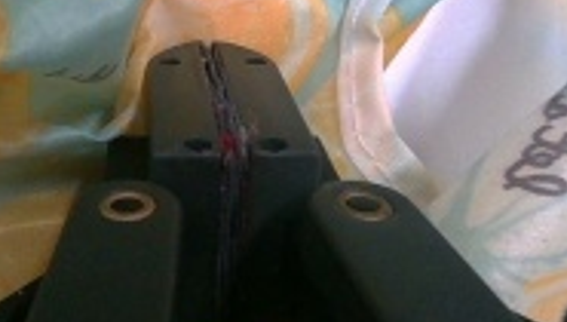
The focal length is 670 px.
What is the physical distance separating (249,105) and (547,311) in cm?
4.4

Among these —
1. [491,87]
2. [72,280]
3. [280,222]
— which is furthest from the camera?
[491,87]

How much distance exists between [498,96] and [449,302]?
0.07 m

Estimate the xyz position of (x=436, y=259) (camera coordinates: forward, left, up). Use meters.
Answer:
(0.069, -0.014, -0.009)

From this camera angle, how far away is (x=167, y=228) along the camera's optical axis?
6.6 cm

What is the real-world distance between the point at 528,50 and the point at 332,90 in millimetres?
48

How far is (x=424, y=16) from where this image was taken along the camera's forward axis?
125 mm

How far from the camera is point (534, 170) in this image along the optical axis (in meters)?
0.10

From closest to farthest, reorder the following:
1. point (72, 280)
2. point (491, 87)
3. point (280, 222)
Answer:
point (72, 280) < point (280, 222) < point (491, 87)

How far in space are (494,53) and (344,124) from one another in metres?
0.04

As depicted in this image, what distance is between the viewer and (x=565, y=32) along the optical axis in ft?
0.43

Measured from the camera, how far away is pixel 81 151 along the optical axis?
8.3 cm

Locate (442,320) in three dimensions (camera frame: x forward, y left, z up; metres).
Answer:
(0.061, -0.013, -0.013)

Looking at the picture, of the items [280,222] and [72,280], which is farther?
[280,222]

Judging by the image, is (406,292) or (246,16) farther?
(246,16)

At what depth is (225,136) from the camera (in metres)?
0.08

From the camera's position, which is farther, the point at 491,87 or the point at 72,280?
the point at 491,87

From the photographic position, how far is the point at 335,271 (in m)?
0.07

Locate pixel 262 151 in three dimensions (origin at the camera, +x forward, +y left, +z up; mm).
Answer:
(77, 3, 1)

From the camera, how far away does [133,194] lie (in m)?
0.07

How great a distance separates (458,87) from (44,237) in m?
0.08

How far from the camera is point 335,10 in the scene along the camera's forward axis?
102mm

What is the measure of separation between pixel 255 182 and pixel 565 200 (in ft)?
0.15
